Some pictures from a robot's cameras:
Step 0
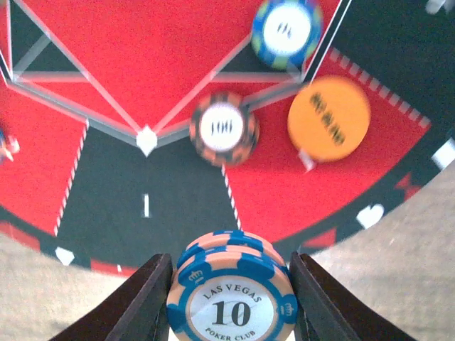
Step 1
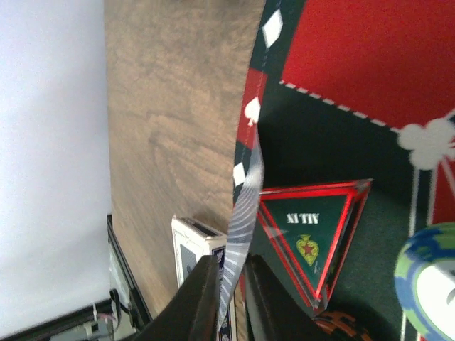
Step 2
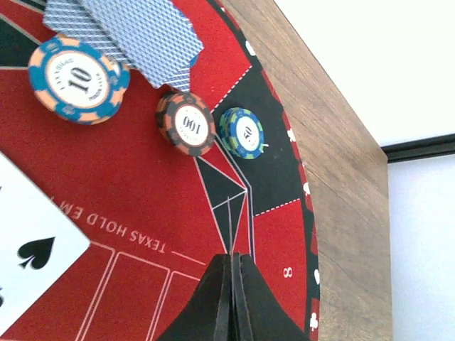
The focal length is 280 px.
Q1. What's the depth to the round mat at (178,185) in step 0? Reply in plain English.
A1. Seen from the camera, the round mat at (178,185) in step 0 lies at a depth of 19.0 centimeters.

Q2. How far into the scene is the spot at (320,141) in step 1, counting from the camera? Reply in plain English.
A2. In camera coordinates, the spot at (320,141) in step 1 has a depth of 12.2 centimeters.

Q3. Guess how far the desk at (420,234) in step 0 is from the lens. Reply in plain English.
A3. The camera is separated from the desk at (420,234) in step 0 by 17.6 centimeters.

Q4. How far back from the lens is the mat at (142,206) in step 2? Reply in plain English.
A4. The camera sees the mat at (142,206) in step 2 at a depth of 15.9 centimeters.

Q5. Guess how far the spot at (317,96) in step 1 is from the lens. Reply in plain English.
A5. The distance from the camera to the spot at (317,96) in step 1 comes out to 12.0 centimeters.

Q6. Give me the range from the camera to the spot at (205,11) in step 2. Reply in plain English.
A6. The camera sees the spot at (205,11) in step 2 at a depth of 22.4 centimeters.

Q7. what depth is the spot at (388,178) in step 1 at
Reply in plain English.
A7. The scene depth at the spot at (388,178) in step 1 is 10.0 centimeters.

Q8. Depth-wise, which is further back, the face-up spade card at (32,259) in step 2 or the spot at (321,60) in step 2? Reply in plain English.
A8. Out of the face-up spade card at (32,259) in step 2 and the spot at (321,60) in step 2, the one further from the camera is the spot at (321,60) in step 2.

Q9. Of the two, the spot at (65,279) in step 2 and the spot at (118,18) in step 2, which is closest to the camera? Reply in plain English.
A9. Between the spot at (65,279) in step 2 and the spot at (118,18) in step 2, the one closer to the camera is the spot at (65,279) in step 2.

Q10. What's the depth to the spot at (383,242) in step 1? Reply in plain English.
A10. In camera coordinates, the spot at (383,242) in step 1 has a depth of 10.4 centimeters.

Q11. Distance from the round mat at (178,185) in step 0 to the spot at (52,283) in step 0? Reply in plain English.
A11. Between the spot at (52,283) in step 0 and the round mat at (178,185) in step 0, the distance is 12.9 centimeters.

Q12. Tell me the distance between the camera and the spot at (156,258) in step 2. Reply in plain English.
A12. The camera is separated from the spot at (156,258) in step 2 by 16.0 centimeters.

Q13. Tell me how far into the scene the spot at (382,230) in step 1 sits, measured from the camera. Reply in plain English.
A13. Along the camera's viewing axis, the spot at (382,230) in step 1 is 10.4 centimeters out.

